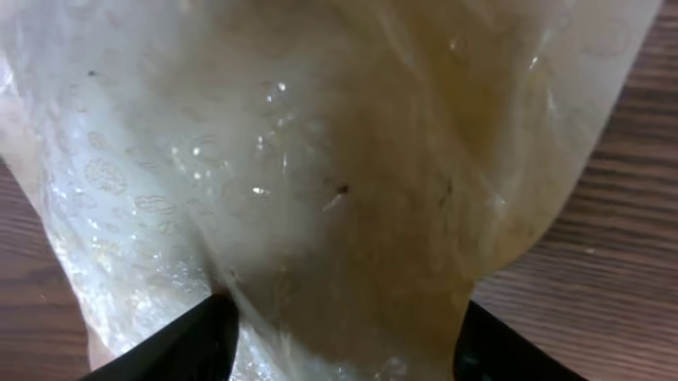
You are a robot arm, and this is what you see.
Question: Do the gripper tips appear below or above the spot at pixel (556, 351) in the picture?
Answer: above

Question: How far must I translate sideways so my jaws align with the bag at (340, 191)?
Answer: right: 0.001m

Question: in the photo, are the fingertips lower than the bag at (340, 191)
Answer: yes

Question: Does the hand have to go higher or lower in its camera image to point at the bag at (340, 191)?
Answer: up

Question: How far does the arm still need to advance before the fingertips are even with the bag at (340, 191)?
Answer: 0.010m

